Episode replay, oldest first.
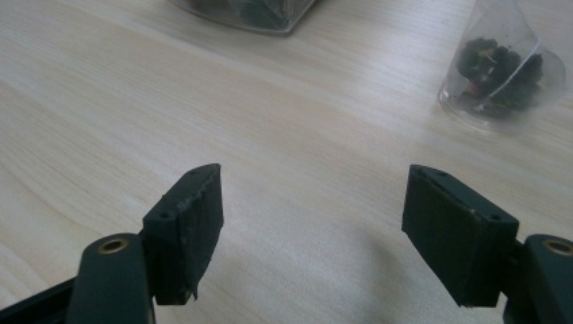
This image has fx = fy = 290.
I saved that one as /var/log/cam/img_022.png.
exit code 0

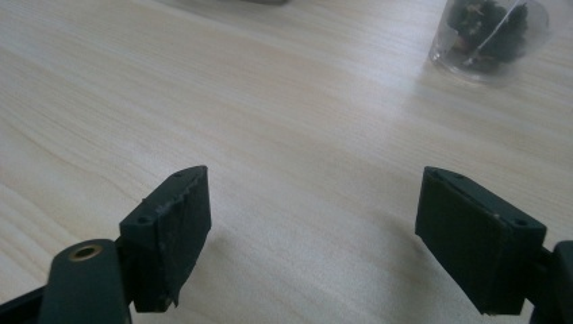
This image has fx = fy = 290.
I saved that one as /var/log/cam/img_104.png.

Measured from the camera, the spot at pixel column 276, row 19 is 19.6 cm away.
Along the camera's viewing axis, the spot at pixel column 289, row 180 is 12.3 cm out.
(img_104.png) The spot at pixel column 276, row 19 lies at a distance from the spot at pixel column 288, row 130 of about 9.9 cm.
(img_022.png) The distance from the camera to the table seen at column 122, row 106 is 16.4 cm.
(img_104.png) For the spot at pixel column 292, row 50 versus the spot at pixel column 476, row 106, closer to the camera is the spot at pixel column 476, row 106.
